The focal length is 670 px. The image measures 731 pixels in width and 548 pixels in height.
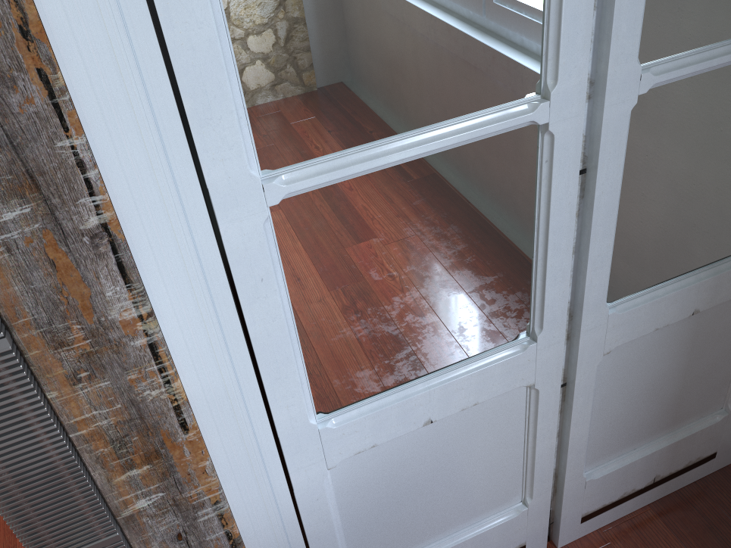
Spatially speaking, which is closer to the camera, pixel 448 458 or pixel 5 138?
pixel 5 138

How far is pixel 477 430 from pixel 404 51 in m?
0.76

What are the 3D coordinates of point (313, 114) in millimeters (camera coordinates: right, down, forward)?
(-61, -188, 779)

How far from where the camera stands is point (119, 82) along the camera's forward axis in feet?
2.18

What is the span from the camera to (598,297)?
116 centimetres

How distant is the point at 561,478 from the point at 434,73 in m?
1.02

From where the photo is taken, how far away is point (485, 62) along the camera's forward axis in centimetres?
83

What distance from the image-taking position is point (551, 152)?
939 mm

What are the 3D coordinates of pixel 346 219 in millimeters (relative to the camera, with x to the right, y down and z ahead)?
(-25, -73, 882)

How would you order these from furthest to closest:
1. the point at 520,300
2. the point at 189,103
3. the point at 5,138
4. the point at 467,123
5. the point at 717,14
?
the point at 520,300, the point at 717,14, the point at 467,123, the point at 189,103, the point at 5,138

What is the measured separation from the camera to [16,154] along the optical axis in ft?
2.16

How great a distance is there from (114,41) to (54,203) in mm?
184

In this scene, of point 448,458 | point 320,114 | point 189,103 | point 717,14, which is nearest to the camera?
point 189,103

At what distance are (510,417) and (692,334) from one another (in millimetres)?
430

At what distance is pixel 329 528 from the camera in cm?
123

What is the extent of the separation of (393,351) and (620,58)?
537 mm

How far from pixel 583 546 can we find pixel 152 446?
1.14 meters

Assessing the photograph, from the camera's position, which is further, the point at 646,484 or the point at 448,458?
the point at 646,484

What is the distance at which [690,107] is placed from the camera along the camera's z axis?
3.31 feet

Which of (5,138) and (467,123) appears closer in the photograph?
(5,138)

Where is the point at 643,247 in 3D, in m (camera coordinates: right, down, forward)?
(0.48, -0.05, 1.15)

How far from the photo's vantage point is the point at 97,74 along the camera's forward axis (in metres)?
0.65

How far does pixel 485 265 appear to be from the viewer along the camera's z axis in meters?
1.03
